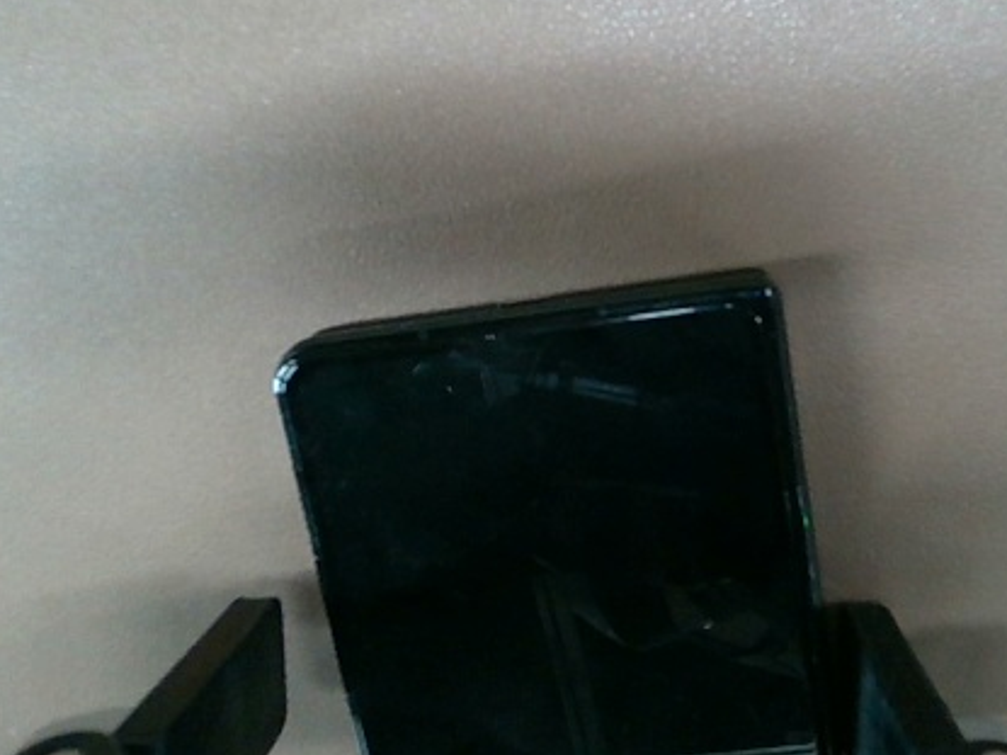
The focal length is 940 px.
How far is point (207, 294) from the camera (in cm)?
13.8
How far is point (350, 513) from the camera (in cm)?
13.1
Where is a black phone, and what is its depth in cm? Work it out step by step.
Location: (556, 496)
Opposite edges: (330, 618), (811, 551)
Span in the image = √((811 - 330)² + (618 - 551)²) = 486 px
Real span ≈ 6.9 cm
Depth = focal length · real span / span in the image = 940 · 6.9 / 486 = 13.3 cm
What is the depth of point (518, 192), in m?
0.132
